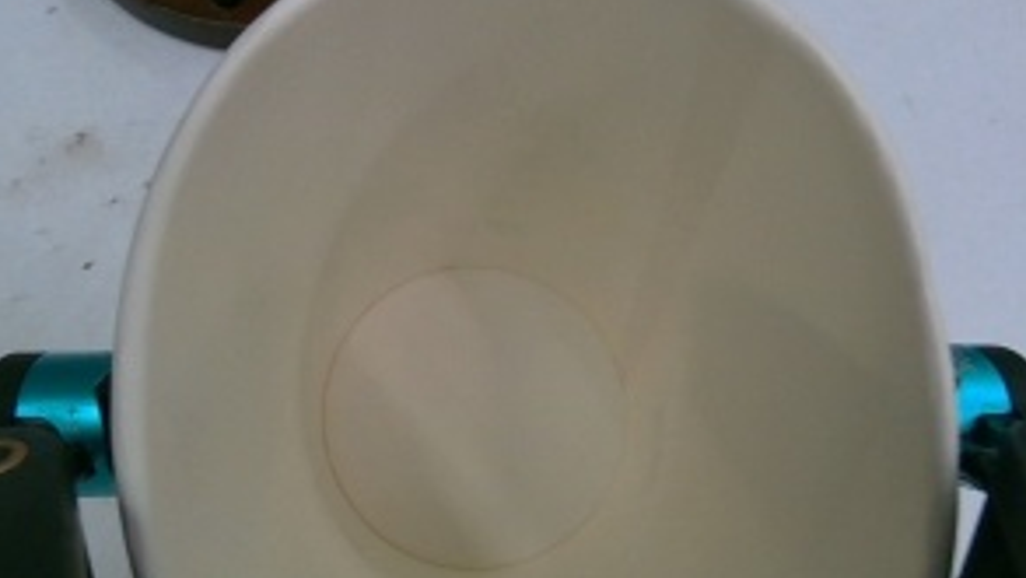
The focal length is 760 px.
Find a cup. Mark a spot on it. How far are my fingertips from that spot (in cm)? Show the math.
Where the fingertips would meet: pixel (489, 387), depth: about 11.2 cm
Cup: pixel (530, 359), depth: about 11.2 cm
Ahead = object depth - fingertip depth = 11.2 - 11.2 = 0.0 cm
Right of the fingertips: about 0.6 cm
Down from the fingertips: about -0.4 cm
Straight-line distance = sqrt(ahead^2 + right^2 + down^2) = sqrt(0.0^2 + 0.6^2 + (-0.4)^2) = 0.7 cm
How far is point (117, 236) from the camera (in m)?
0.173
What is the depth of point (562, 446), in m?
0.109
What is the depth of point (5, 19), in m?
0.186
